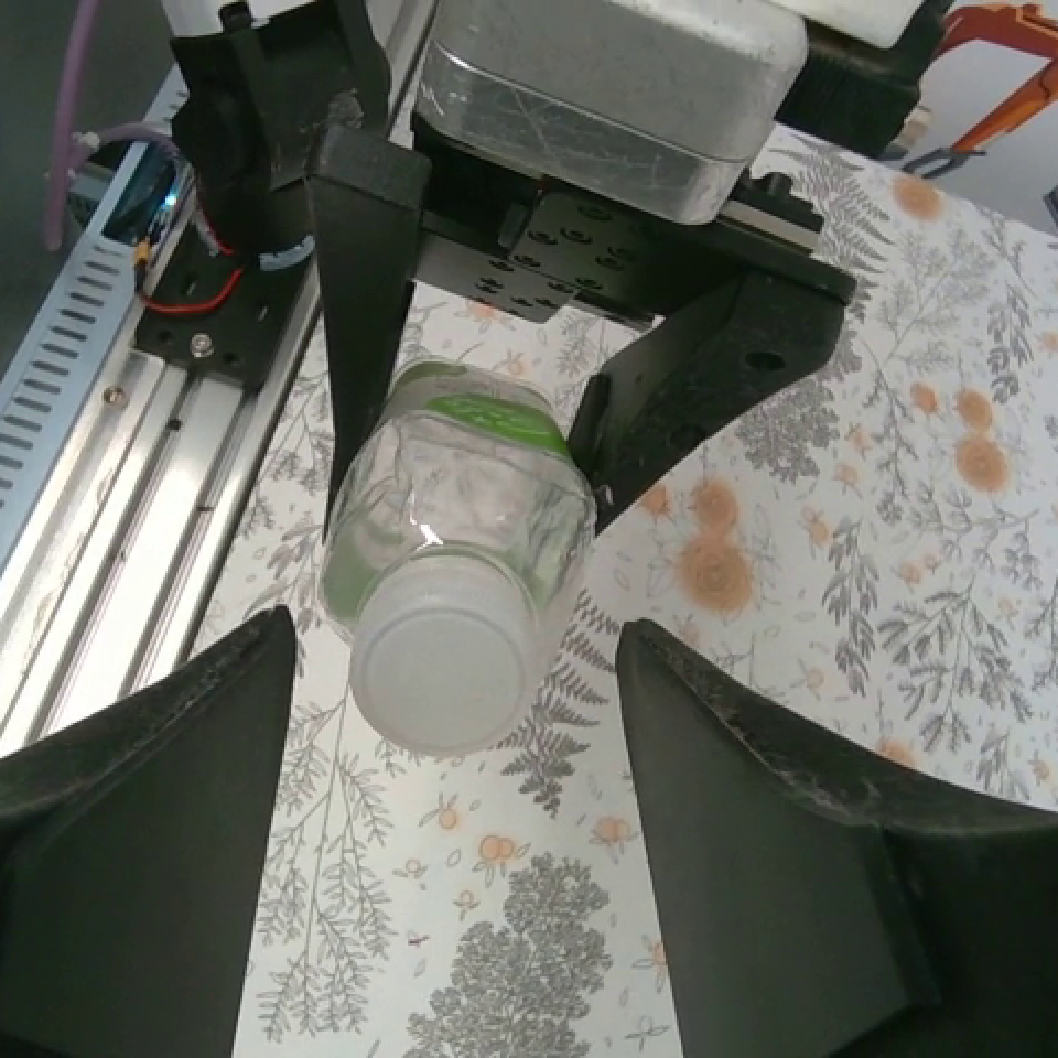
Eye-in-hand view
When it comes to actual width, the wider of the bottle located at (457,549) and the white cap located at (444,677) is the bottle.
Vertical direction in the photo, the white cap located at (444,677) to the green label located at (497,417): up.
